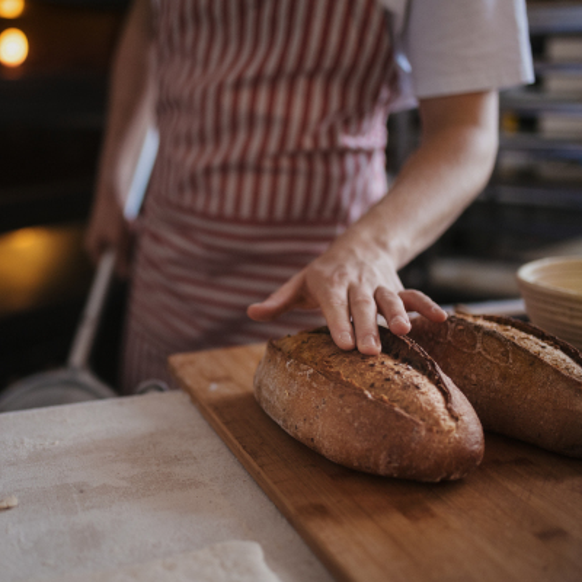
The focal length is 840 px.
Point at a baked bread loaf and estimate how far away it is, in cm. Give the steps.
Position in the image: (371, 406)
Opposite edges: (261, 365), (482, 447)
Apparent size = √((482 - 261)² + (447 - 365)²) = 236 px
True size ≈ 21.0 cm
Distance from the camera = focal length · true size / apparent size = 840 · 21.0 / 236 = 74.7 cm
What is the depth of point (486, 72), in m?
0.987
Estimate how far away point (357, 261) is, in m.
0.906
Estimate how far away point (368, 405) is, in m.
0.739
